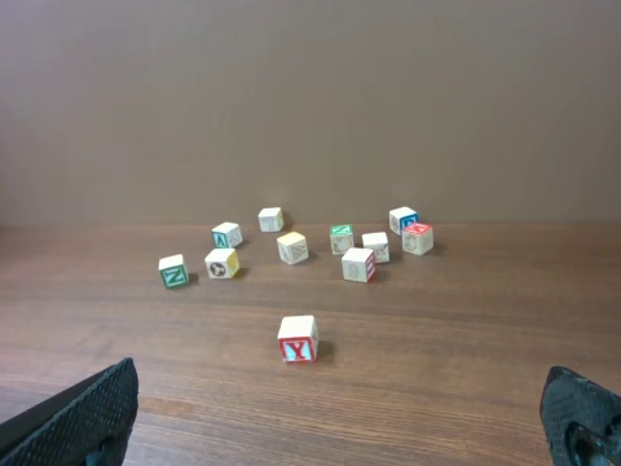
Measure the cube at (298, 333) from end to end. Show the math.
Physical size ≈ 4.1 cm
Edge pixels: (298, 316), (298, 361)
Size in the image = 361 - 316 = 45 px
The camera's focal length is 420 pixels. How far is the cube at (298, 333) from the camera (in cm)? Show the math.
Distance = focal length · physical size / size in the image = 420 · 4.1 / 45 = 38.3 cm
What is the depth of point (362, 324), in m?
0.426
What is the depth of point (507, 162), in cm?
56.7
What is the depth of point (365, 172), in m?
0.626
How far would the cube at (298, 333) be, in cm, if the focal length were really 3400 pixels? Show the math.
Distance = focal length · physical size / size in the image = 3400 · 4.1 / 45 = 309.8 cm
